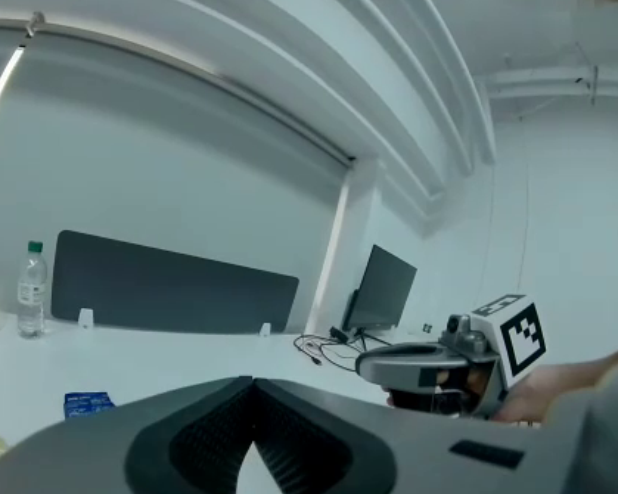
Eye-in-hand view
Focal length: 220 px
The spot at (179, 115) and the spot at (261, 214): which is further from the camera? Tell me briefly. The spot at (261, 214) is the more distant one.
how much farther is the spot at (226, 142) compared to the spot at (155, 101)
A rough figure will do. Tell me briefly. Estimated 22 cm.
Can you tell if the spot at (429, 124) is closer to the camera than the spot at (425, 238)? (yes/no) yes
